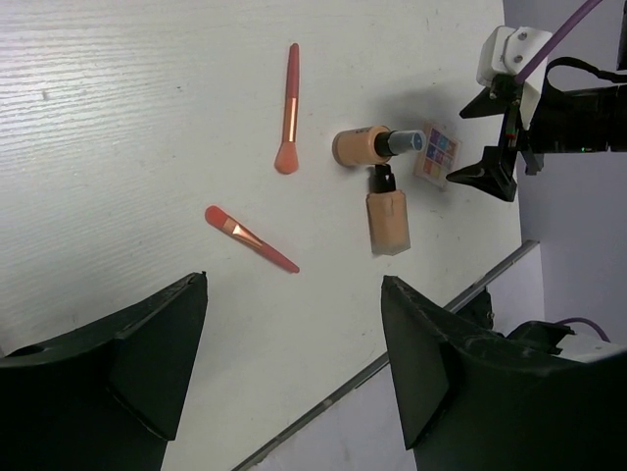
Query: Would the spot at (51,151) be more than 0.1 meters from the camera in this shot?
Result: Yes
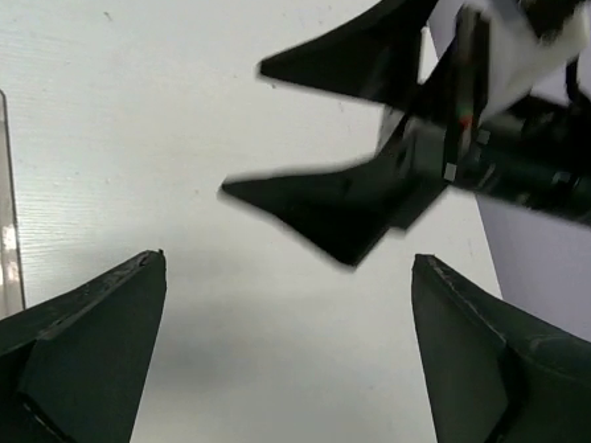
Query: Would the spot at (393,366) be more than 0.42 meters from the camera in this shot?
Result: Yes
